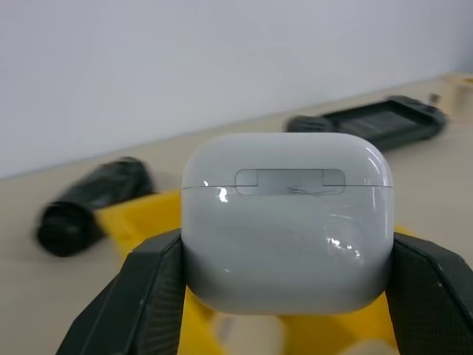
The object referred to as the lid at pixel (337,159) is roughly 1.9 inches long.
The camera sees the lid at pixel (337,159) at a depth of 3.5 inches.
